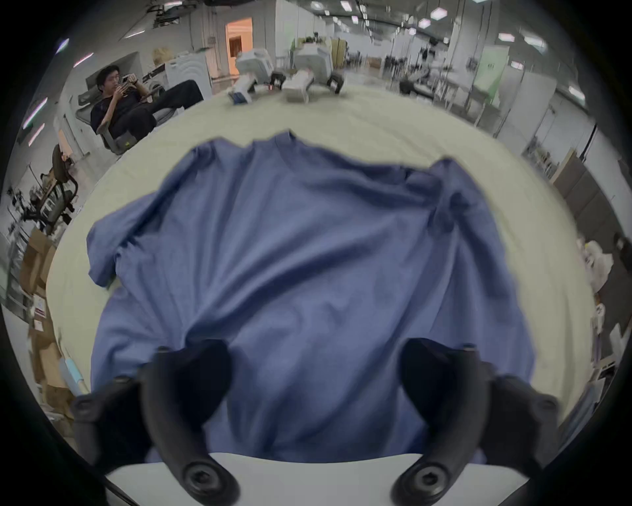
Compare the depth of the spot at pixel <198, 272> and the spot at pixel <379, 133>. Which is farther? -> spot at pixel <379, 133>
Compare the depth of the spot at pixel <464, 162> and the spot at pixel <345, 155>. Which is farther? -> spot at pixel <464, 162>
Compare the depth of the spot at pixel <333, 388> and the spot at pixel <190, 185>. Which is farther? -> spot at pixel <190, 185>
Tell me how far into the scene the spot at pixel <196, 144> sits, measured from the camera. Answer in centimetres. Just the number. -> 25.4
